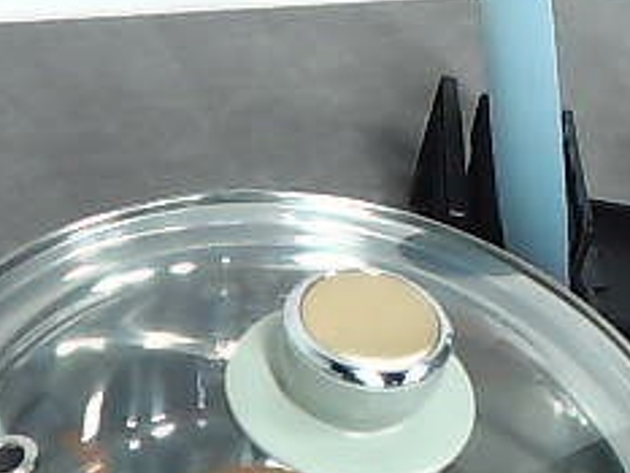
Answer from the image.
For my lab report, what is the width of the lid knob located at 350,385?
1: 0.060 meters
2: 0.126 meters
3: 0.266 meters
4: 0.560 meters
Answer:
1
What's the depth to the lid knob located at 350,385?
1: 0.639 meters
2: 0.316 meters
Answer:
2
